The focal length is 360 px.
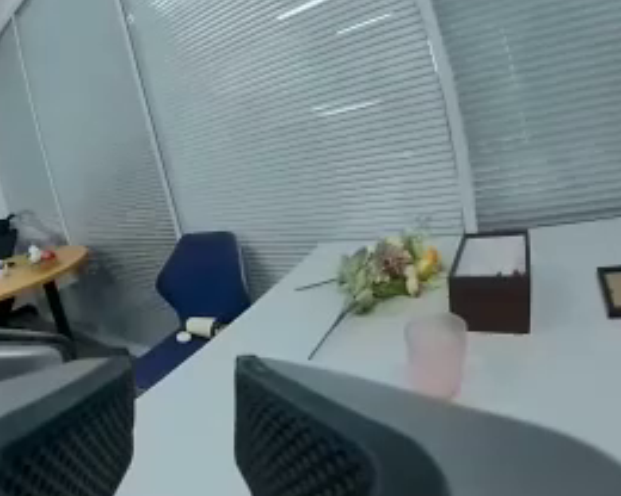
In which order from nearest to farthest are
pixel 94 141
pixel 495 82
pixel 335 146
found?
1. pixel 495 82
2. pixel 335 146
3. pixel 94 141

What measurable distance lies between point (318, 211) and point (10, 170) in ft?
8.379

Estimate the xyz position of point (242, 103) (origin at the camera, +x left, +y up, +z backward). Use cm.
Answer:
(20.9, 48.0, -113.3)

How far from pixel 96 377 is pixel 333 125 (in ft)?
3.434

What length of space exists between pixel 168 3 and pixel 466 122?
1094 mm

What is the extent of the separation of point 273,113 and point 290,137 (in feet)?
0.311

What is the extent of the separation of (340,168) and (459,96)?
15.09 inches

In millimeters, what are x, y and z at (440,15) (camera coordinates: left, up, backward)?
(-364, 562, -831)

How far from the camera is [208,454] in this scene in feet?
1.440

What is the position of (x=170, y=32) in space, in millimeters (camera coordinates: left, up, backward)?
(482, 810, -1127)

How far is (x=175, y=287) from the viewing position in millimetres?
1335

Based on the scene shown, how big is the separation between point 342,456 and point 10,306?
2969 mm

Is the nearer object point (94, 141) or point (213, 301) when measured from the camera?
point (213, 301)

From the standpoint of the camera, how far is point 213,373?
61.1cm

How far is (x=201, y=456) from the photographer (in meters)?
0.434

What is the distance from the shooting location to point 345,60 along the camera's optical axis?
961 mm

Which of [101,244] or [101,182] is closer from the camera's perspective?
[101,182]

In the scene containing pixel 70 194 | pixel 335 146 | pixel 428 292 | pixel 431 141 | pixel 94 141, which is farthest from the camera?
pixel 70 194

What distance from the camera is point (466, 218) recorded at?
990 millimetres

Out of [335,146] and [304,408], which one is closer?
[304,408]

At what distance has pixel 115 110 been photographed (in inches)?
54.73

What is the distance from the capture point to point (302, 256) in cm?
125.2

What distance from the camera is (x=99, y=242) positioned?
1.816 meters
